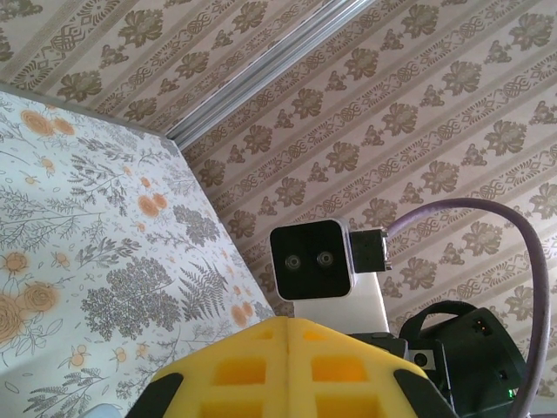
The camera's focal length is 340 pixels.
The distance from the camera to point (177, 41) comes out to 555 mm.
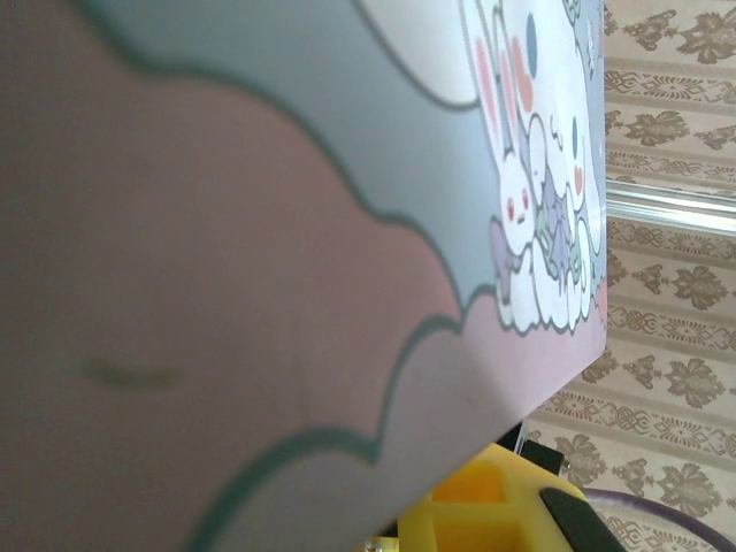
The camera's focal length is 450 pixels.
The distance from the camera to point (74, 192) comes out to 32 mm.
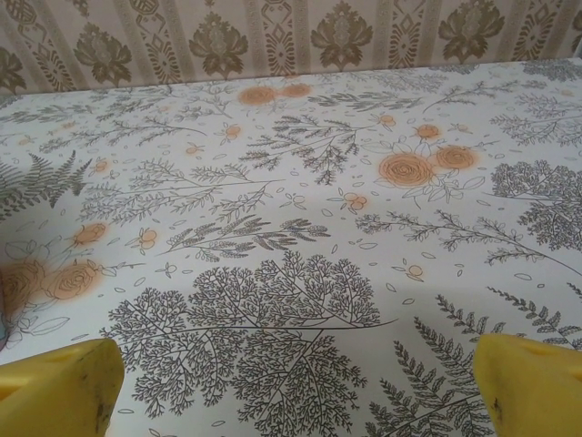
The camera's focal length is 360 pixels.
The distance from the camera to point (528, 330) comes out to 178 mm.
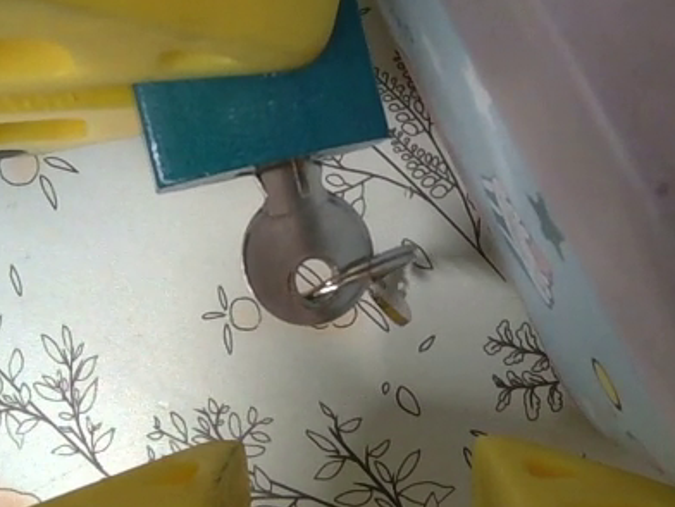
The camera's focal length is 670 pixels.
The distance from the camera to point (359, 131) comes out to 66 mm.
